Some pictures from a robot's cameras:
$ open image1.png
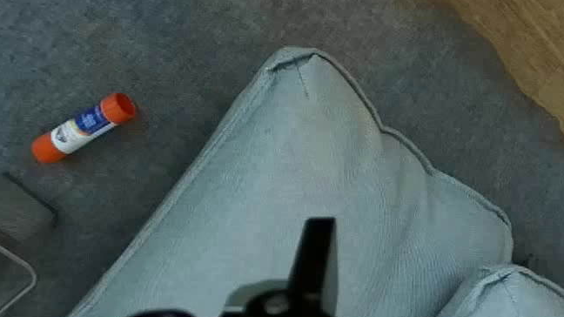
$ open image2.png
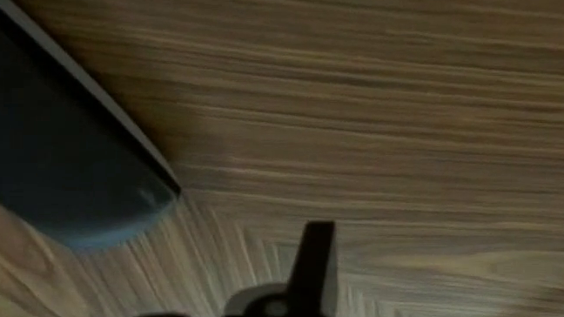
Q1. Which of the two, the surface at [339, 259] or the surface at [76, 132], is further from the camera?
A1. surface at [339, 259]

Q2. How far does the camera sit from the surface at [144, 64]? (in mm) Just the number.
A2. 261

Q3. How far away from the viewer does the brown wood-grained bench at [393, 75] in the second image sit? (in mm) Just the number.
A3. 254

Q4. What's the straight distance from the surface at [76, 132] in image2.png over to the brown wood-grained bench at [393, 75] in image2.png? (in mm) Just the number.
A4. 123

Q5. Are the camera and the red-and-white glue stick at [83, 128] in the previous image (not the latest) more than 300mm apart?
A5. Yes

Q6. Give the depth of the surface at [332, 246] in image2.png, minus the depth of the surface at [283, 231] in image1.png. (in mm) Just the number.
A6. -409

